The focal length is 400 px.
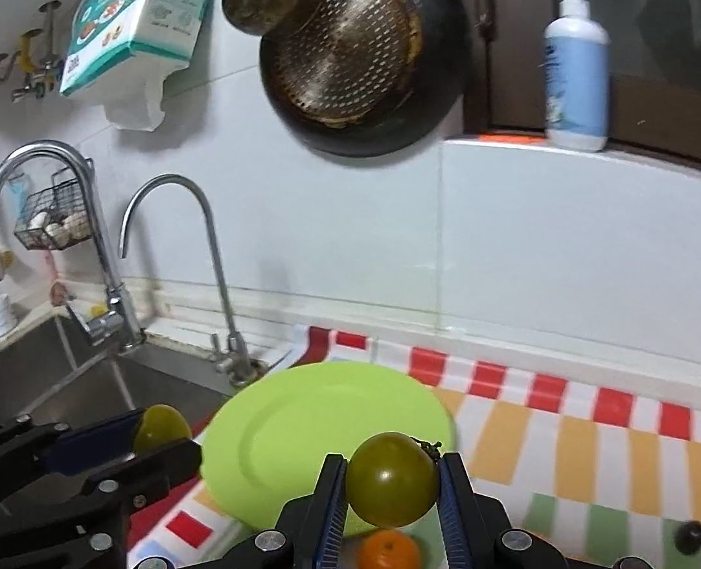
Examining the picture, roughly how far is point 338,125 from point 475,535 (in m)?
0.361

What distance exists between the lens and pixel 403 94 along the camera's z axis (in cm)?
32.0

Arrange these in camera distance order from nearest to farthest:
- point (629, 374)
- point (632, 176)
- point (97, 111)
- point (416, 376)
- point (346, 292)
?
point (632, 176) < point (629, 374) < point (416, 376) < point (346, 292) < point (97, 111)

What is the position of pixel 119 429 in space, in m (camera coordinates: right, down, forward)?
(-0.105, 0.059, 0.148)

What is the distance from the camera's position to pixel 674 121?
0.942 ft

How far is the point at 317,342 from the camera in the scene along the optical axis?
48.7cm

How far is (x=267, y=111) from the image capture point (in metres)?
0.434

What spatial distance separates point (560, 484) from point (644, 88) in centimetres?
39.8

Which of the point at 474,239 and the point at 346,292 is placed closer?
the point at 474,239

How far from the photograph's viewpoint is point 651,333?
31.4 cm

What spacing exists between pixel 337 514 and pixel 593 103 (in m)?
0.373

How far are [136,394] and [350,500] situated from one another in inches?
19.03

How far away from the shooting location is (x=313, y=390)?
0.397 m

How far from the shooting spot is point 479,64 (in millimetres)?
370

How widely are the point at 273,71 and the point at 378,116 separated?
0.128 meters

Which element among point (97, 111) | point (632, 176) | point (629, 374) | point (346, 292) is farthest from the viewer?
point (97, 111)

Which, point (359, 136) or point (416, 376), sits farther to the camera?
point (416, 376)

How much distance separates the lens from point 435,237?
0.399m

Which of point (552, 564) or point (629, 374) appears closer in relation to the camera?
point (552, 564)

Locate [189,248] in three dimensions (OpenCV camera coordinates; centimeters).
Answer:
(-24.9, -6.3, 58.5)

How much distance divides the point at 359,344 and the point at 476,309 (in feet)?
0.463

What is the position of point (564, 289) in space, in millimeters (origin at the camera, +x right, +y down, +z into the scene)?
(206, -1, 349)

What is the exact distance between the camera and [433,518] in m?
0.248
